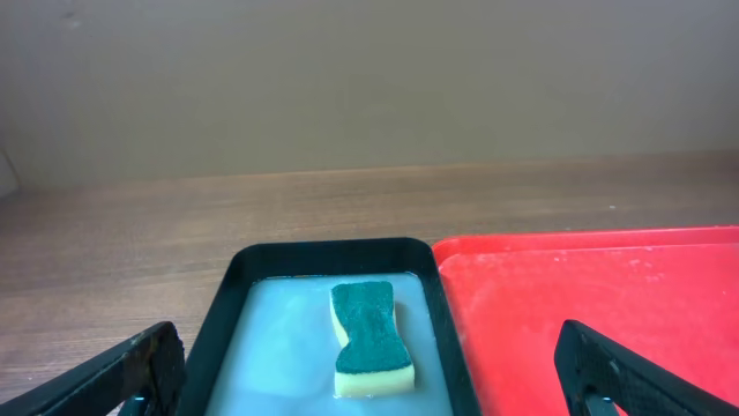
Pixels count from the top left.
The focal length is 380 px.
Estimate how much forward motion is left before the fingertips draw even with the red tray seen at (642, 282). 0.219 m
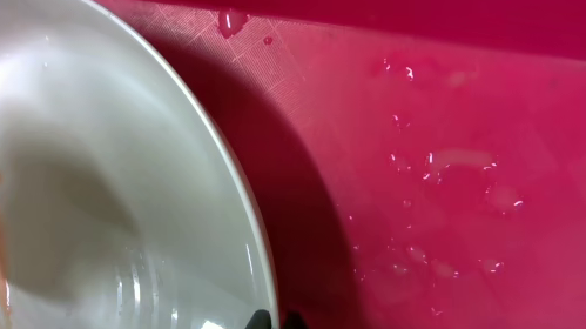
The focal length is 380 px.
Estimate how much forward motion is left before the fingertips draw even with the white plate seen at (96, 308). 0.026 m
